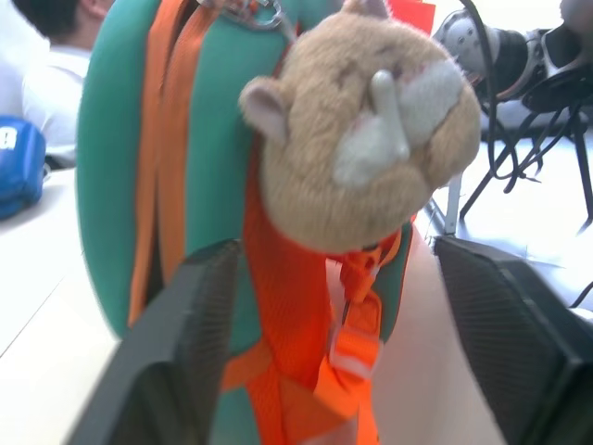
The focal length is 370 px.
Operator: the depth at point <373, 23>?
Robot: About 4 inches
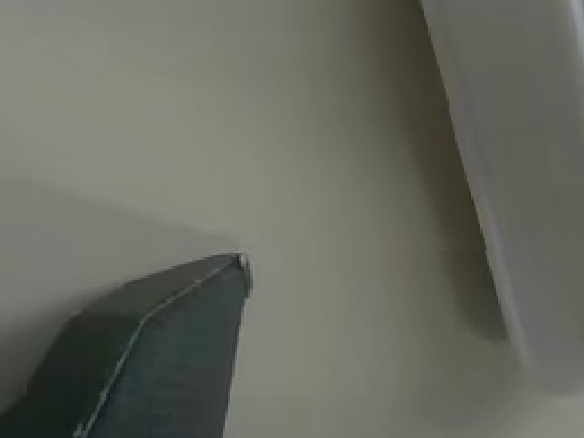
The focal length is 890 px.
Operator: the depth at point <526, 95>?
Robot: About 4 inches
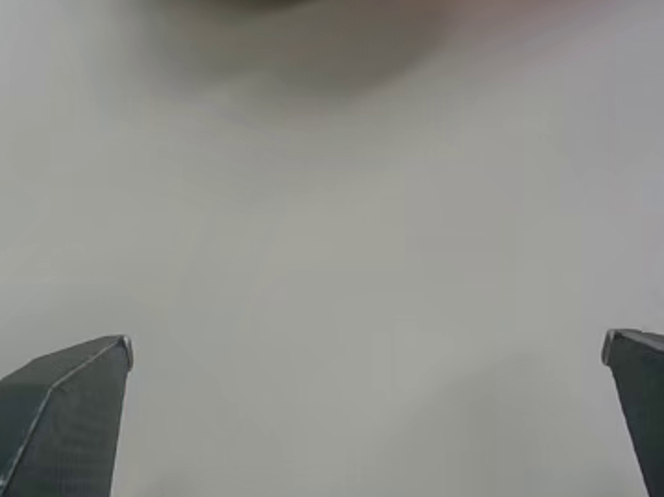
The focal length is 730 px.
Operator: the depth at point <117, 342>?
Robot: About 4 inches
